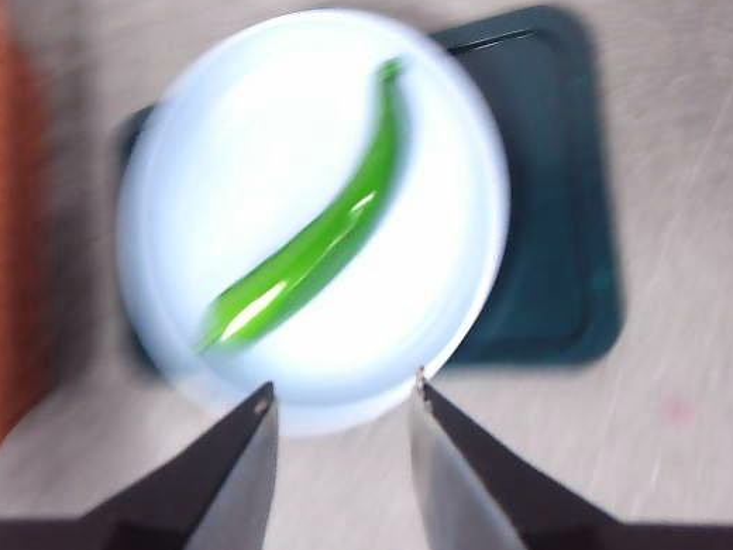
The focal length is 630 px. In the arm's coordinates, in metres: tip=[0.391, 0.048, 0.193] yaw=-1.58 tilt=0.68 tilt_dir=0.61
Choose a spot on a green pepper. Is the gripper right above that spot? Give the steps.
Green pepper: pixel (298, 271)
Spot straight below the gripper: (516, 405)
Error right in the picture ~ -0.091 m
Error up in the picture ~ 0.060 m
Picture right, in the arm's axes = (cos(yaw), sin(yaw)) = (cos(-1.58), sin(-1.58)) = (-0.009, -1.000)
Picture up, in the arm's axes = (-sin(yaw), cos(yaw)) = (1.000, -0.009)
Move = error right * picture right + error up * picture up = -0.091 * (-0.009, -1.000) + 0.060 * (1.000, -0.009) = (0.061, 0.090) m
Goal = tip + move = (0.391, 0.048) + (0.061, 0.090) = (0.452, 0.138) m
Length of the move = sqrt(0.061**2 + 0.090**2) = 0.109 m
Lined up (within 0.02 m)? 0.109 >= 0.02, so no
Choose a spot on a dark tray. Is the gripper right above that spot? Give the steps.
Dark tray: pixel (551, 312)
Spot straight below the gripper: (516, 405)
Error right in the picture ~ 0.018 m
Error up in the picture ~ 0.040 m
Picture right, in the arm's axes = (cos(yaw), sin(yaw)) = (cos(-1.58), sin(-1.58)) = (-0.009, -1.000)
Picture up, in the arm's axes = (-sin(yaw), cos(yaw)) = (1.000, -0.009)
Move = error right * picture right + error up * picture up = 0.018 * (-0.009, -1.000) + 0.040 * (1.000, -0.009) = (0.040, -0.018) m
Goal = tip + move = (0.391, 0.048) + (0.040, -0.018) = (0.431, 0.030) m
Length of the move = sqrt(0.040**2 + (-0.018)**2) = 0.044 m
Lined up (within 0.02 m)? 0.044 >= 0.02, so no
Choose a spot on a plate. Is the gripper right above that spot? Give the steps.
Plate: pixel (257, 136)
Spot straight below the gripper: (516, 405)
Error right in the picture ~ -0.125 m
Error up in the picture ~ 0.139 m
Picture right, in the arm's axes = (cos(yaw), sin(yaw)) = (cos(-1.58), sin(-1.58)) = (-0.009, -1.000)
Picture up, in the arm's axes = (-sin(yaw), cos(yaw)) = (1.000, -0.009)
Move = error right * picture right + error up * picture up = -0.125 * (-0.009, -1.000) + 0.139 * (1.000, -0.009) = (0.140, 0.124) m
Goal = tip + move = (0.391, 0.048) + (0.140, 0.124) = (0.531, 0.172) m
Length of the move = sqrt(0.140**2 + 0.124**2) = 0.187 m
Lined up (within 0.02 m)? 0.187 >= 0.02, so no
